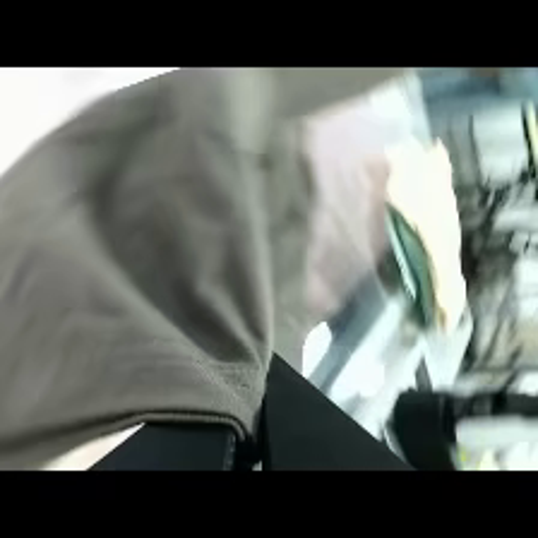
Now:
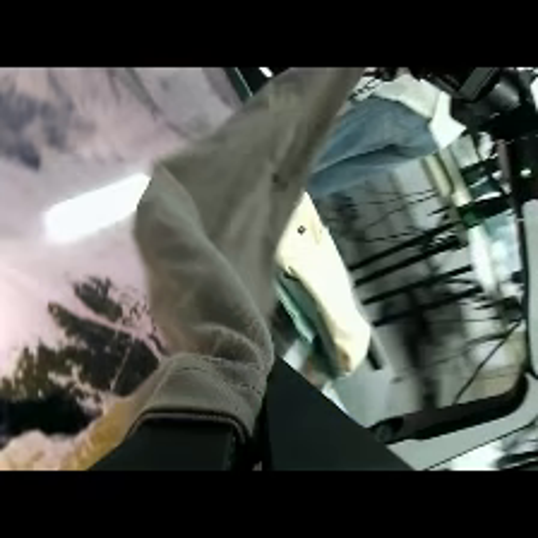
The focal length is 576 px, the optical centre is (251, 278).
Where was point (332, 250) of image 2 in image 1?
[452, 205]
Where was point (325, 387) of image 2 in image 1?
[418, 343]
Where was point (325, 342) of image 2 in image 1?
[426, 298]
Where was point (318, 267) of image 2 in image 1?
[437, 222]
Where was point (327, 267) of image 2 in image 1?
[446, 223]
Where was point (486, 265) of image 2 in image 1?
out of view
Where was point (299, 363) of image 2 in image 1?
[399, 316]
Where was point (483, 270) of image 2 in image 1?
out of view
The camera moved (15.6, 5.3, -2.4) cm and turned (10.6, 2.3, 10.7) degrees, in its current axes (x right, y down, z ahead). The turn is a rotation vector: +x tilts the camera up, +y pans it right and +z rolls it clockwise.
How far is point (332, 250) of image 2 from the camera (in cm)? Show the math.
Match in image 1: (452, 205)
Lens distortion: small
Without the rotation = (452, 205) rotated by (-10.6, -2.3, -10.7) degrees = (418, 279)
Shift in x = 418 - 332 = 86 px
Pixels from centre = 418 - 251 = 167 px
Depth = (focal length * move right - pixels from centre * move ahead) / shift = (576 * 15.6 - 167 * (-2.4)) / 86 = (8985.6 - (-400.8)) / 86 = 9386.4 / 86 = 109.1 cm
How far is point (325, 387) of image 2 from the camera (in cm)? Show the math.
Match in image 1: (418, 343)
Lens distortion: small
Without the rotation = (418, 343) rotated by (-10.6, -2.3, -10.7) degrees = (418, 421)
Shift in x = 418 - 325 = 93 px
Pixels from centre = 418 - 251 = 167 px
Depth = (focal length * move right - pixels from centre * move ahead) / shift = (576 * 15.6 - 167 * (-2.4)) / 93 = (8985.6 - (-400.8)) / 93 = 9386.4 / 93 = 100.9 cm
